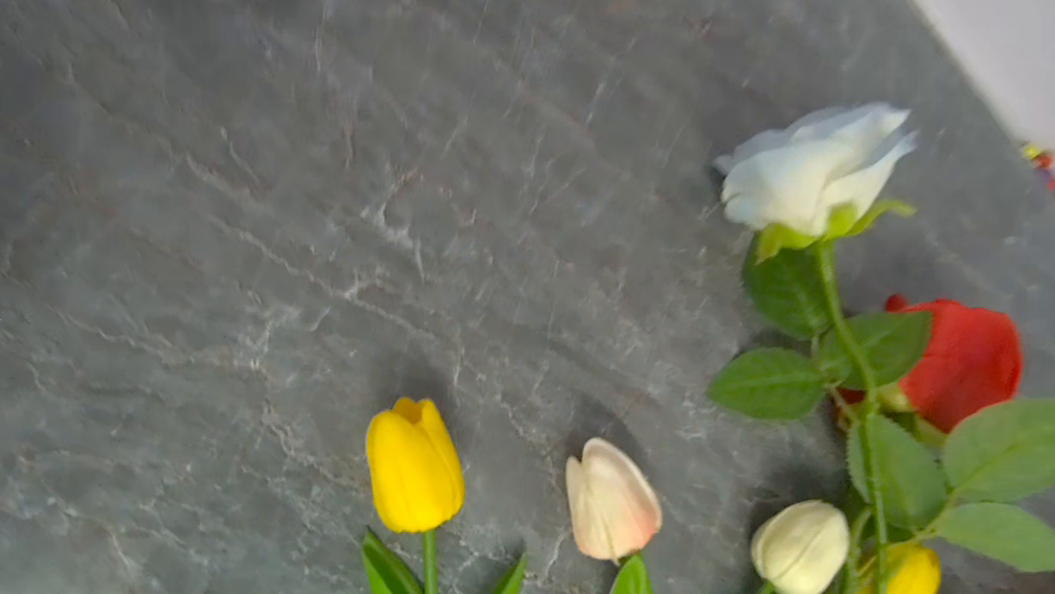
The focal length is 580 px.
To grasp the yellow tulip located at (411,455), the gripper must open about 32 mm.
